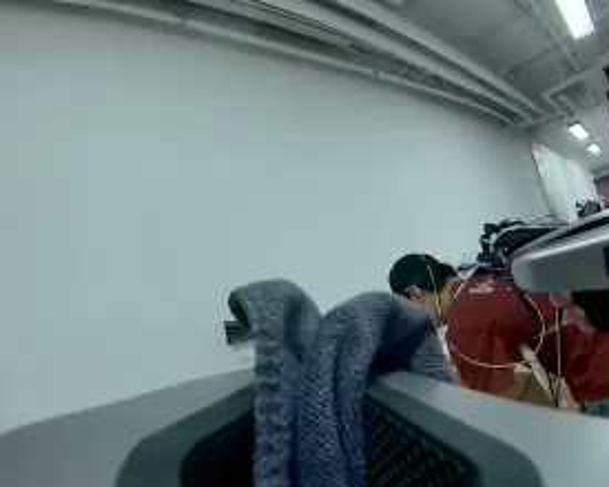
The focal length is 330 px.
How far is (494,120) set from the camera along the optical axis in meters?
3.942

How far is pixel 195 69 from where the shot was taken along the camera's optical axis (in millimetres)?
1463

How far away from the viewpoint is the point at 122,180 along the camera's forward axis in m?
1.181

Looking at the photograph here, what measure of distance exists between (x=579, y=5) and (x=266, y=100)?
7.806 ft

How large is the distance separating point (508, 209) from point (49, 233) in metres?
3.931

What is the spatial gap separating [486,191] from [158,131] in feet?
9.985

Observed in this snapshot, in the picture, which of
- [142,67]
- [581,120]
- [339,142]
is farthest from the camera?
[581,120]

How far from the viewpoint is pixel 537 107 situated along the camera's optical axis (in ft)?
11.696

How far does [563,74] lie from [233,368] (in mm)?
4652

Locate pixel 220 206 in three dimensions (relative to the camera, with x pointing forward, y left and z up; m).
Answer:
(1.403, 0.360, 0.153)

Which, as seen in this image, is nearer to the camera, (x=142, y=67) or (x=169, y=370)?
(x=169, y=370)

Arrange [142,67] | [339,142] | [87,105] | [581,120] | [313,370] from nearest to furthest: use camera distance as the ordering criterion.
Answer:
[313,370] → [87,105] → [142,67] → [339,142] → [581,120]

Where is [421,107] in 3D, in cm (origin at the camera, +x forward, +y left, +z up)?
(270.4, -104.2, 119.9)

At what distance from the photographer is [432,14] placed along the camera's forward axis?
86.34 inches

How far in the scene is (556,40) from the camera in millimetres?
2340

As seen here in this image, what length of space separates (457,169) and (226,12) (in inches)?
90.17

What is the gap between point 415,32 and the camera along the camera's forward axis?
1.833 meters

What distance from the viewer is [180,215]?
1290 mm

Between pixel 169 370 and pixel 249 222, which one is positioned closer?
pixel 169 370

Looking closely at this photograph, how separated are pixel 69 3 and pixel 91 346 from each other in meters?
1.469

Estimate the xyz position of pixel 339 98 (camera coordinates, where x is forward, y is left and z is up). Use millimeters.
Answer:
(2050, -229, 949)

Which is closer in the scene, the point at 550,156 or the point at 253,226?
the point at 253,226

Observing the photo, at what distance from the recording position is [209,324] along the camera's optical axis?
4.156 ft
